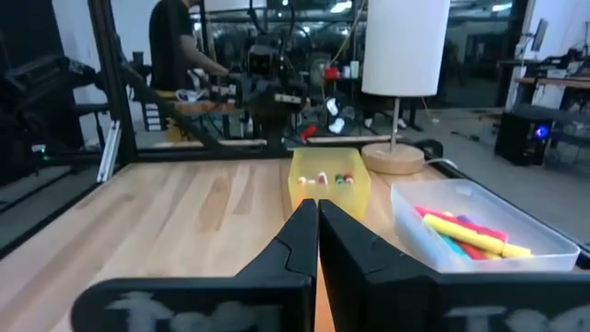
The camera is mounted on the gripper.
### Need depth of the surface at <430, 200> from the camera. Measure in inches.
17.9 in

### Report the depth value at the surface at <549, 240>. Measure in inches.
12.7 in

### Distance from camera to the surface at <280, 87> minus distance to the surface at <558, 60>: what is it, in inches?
-106.2 in

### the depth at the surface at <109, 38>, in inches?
25.5 in

